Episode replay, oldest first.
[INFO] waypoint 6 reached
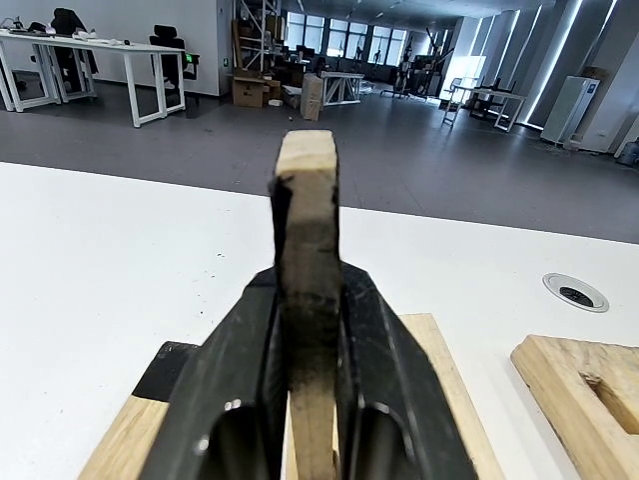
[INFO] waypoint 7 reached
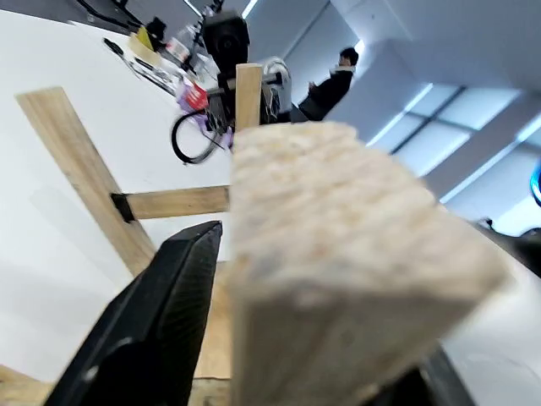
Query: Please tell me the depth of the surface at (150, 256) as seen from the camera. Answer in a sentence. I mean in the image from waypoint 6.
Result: The surface at (150, 256) sits about 26.2 centimeters away.
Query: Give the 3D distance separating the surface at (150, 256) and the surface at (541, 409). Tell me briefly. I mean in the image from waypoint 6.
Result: Best guess: 31.0 centimeters.
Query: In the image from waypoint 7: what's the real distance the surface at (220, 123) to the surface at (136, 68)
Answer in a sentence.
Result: It comes to 74.5 centimeters.
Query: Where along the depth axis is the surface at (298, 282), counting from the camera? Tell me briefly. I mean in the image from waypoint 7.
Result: About 5.1 centimeters from the camera.
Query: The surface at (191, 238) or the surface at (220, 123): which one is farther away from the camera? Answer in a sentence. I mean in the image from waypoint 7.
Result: The surface at (220, 123), it's more distant.
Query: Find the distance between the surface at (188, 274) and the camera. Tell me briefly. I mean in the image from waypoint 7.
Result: About 6.5 centimeters from the camera.
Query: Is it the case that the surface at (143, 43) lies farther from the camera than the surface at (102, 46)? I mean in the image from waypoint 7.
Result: Yep
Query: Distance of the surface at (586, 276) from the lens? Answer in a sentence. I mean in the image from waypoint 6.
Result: It's about 33.7 centimeters away.
